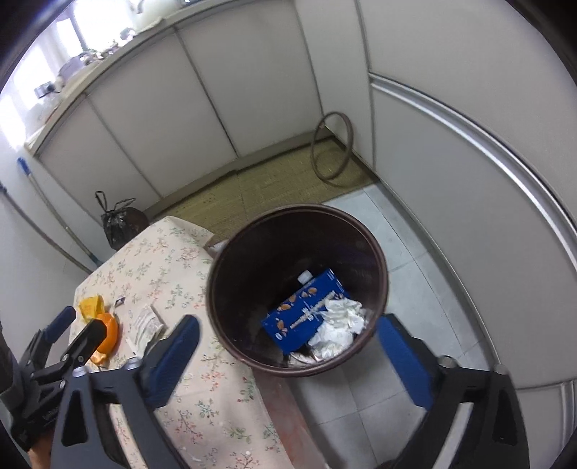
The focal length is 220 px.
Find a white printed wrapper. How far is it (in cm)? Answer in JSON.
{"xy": [146, 325], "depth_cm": 32.0}
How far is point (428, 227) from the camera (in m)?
0.467
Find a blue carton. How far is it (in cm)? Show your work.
Pixel: (307, 310)
Opposite edges: (273, 340), (341, 284)
Size in the image = √((341 - 273)² + (340 - 284)²) = 88 px
Actual size ≈ 17.8 cm
Depth = focal length × actual size / size in the image = 220 × 17.8 / 88 = 44.5 cm
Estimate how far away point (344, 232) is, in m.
0.339
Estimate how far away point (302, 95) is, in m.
0.708
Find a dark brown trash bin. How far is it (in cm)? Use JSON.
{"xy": [299, 213], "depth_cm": 35.8}
